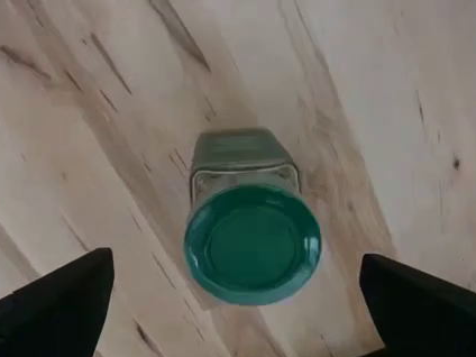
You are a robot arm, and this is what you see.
1. How far are the tips of the gripper jaws from the green-lid jar at pixel (252,245)? Give it in cm. A rough figure will do. Number only.
1
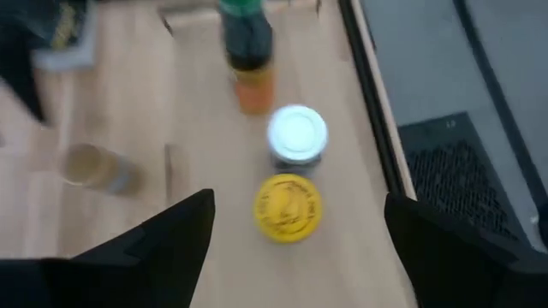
2. How far are the tips of the gripper jaws from the jar at pixel (297,127)? Give it in cm. A rough figure will do. Number only.
11
